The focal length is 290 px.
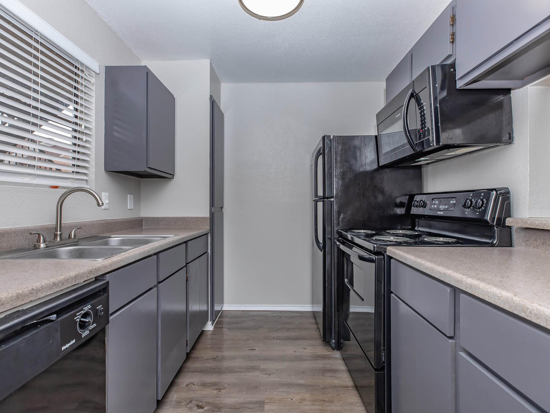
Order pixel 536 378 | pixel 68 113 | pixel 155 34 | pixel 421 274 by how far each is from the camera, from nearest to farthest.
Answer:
1. pixel 536 378
2. pixel 421 274
3. pixel 68 113
4. pixel 155 34

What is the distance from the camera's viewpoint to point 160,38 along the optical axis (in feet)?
7.52

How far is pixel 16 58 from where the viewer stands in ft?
4.50

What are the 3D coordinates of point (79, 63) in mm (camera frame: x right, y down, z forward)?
(-1258, -919, 1839)

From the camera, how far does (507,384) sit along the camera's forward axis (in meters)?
0.66

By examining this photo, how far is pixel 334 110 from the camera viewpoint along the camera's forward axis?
10.3ft

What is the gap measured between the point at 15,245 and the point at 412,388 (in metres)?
1.81

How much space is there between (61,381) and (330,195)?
73.3 inches

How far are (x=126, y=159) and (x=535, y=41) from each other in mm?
2219

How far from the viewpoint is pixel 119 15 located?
201cm

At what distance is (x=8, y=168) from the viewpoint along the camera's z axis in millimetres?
1316

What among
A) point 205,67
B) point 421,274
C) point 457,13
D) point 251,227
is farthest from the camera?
point 251,227

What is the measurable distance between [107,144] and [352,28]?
6.59 ft

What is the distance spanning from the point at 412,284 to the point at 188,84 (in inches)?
97.3

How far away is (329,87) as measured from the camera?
3.14 meters

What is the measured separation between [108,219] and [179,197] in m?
0.65

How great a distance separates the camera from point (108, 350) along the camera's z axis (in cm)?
103

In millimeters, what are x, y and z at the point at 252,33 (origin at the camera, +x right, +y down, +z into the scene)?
(-174, -1339, 2220)

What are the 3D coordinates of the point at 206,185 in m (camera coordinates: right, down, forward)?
(-0.63, -0.19, 2.60)

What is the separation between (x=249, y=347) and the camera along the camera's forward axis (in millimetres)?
2235

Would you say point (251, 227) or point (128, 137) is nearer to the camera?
point (128, 137)

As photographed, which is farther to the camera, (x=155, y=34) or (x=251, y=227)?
(x=251, y=227)

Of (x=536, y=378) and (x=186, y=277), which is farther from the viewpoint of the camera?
(x=186, y=277)
